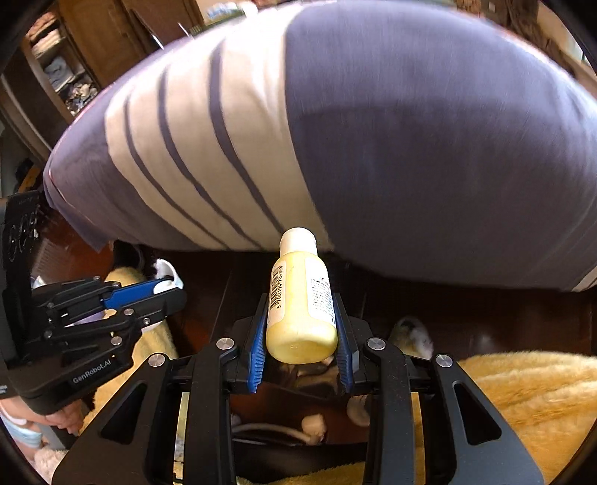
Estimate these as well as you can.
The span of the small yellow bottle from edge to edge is 2.8 cm.
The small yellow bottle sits 8.3 cm from the camera.
